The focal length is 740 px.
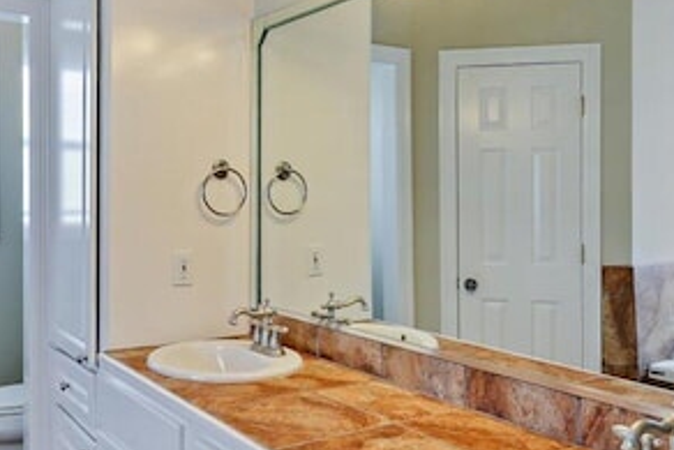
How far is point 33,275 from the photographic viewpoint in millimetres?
2597

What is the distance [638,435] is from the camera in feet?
3.82

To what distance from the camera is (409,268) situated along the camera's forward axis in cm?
190

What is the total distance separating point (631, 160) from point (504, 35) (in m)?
0.42

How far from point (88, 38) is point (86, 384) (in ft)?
3.42

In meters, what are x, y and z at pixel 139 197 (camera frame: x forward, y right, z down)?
(2.20, -0.60, -0.08)

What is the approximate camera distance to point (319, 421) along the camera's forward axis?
1.57m

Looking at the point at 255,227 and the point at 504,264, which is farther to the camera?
the point at 255,227

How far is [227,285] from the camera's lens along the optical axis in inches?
94.4

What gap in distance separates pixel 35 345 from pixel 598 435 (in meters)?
2.01

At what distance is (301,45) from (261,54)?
19 cm

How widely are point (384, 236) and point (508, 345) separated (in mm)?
486

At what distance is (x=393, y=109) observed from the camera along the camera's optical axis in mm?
1943

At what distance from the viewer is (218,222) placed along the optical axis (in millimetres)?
2372

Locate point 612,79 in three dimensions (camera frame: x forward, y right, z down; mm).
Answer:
(1447, 533, -283)

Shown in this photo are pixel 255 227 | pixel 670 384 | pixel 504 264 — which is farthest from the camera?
pixel 255 227

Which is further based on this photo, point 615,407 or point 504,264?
point 504,264

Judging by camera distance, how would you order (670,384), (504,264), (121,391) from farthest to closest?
1. (121,391)
2. (504,264)
3. (670,384)

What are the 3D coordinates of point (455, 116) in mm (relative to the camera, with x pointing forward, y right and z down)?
(1765, 281, -259)

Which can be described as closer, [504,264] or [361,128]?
[504,264]

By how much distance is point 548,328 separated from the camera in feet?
5.11

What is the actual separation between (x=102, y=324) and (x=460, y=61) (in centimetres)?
127

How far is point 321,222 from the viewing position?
2.24 metres
